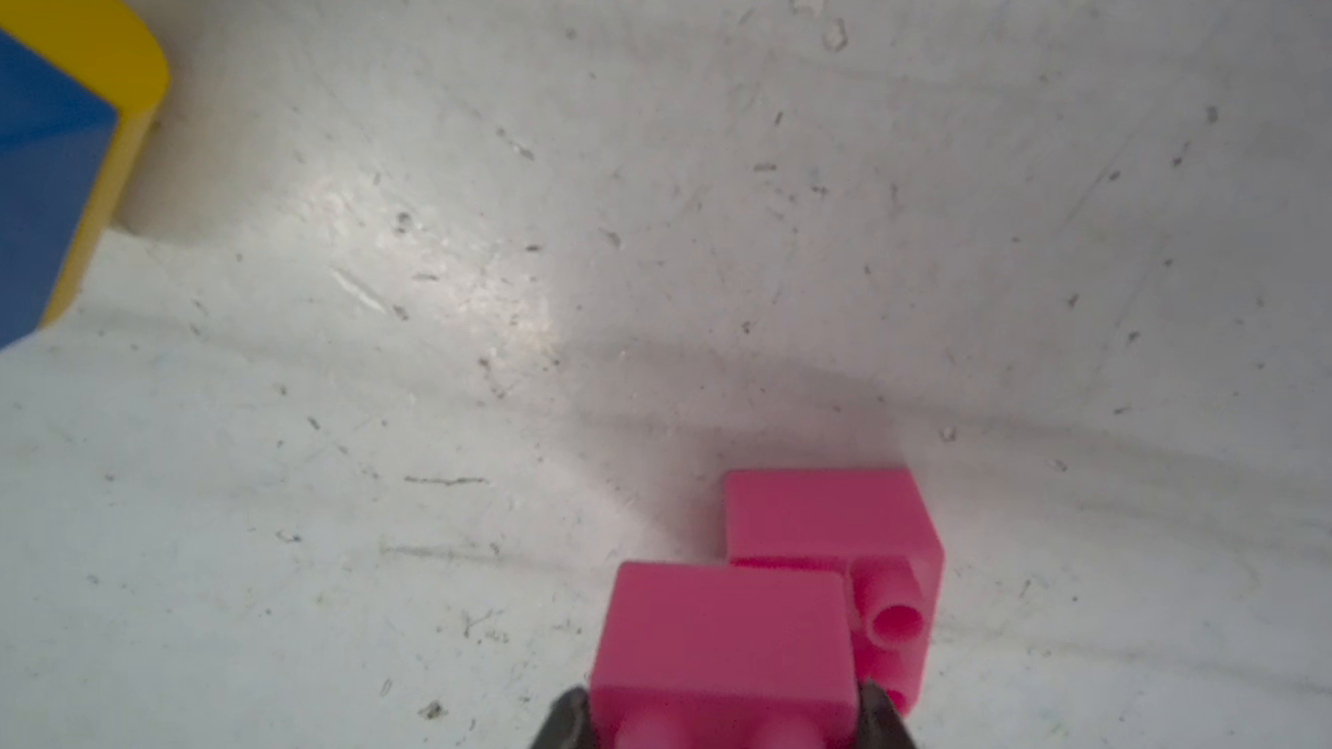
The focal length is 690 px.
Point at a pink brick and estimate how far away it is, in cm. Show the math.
Location: (725, 687)
Edge pixels: (594, 723), (851, 735)
Apparent size = sqrt((851 - 594)^2 + (735 - 723)^2) = 257 px
Physical size ≈ 2.8 cm
Distance = focal length * physical size / apparent size = 690 * 2.8 / 257 = 7.5 cm
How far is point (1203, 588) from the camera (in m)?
0.129
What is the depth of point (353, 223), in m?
0.095
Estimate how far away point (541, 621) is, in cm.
12.7
